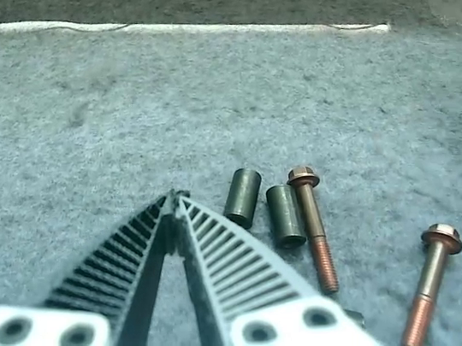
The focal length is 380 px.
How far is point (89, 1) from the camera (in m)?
0.398
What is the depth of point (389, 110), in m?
0.300
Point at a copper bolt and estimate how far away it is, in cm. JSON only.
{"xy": [303, 179], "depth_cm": 23.9}
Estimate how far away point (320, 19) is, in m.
0.384
